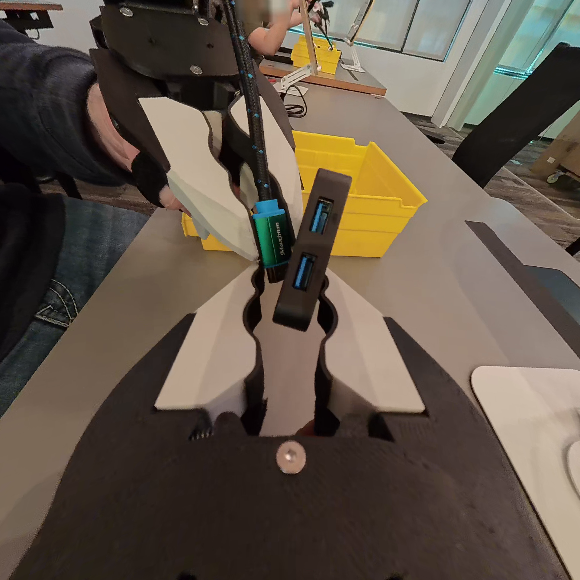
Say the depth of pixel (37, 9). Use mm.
Its depth is about 1733 mm.
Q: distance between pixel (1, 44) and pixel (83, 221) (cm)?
Best guess: 17.3 cm.
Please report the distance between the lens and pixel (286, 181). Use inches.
It's roughly 5.2 in from the lens.
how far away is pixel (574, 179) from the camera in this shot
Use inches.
Somewhere near 116.3 in.
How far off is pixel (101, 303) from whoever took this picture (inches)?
Somewhere near 10.2 in.
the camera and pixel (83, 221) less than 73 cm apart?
yes
